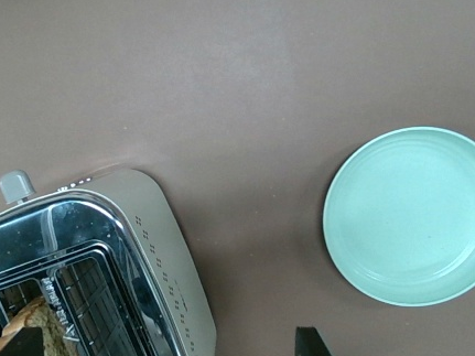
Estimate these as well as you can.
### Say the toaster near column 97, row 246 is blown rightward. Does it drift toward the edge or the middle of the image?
The middle.

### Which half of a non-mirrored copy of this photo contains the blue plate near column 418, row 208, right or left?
Right.

